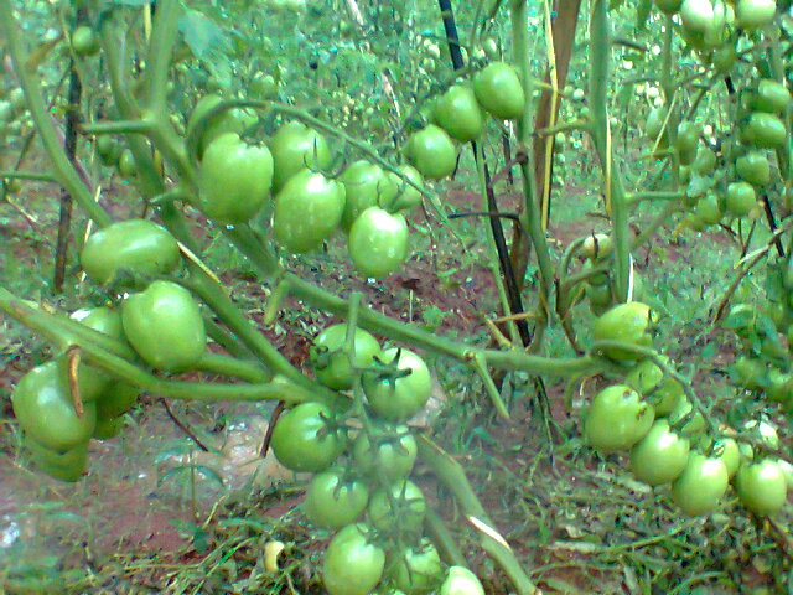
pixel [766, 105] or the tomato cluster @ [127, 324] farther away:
pixel [766, 105]
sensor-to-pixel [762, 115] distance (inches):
33.9
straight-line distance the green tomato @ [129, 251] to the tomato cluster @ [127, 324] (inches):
1.9
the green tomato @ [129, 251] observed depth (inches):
26.5
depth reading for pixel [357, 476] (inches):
27.1
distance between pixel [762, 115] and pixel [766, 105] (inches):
0.3
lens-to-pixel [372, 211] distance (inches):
27.2
